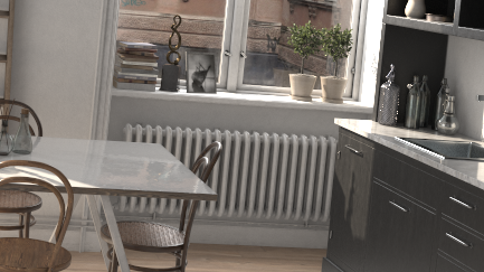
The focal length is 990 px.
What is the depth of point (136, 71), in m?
6.295
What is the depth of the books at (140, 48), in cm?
630.1
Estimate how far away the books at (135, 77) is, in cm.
629.2
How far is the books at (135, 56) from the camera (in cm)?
630.2
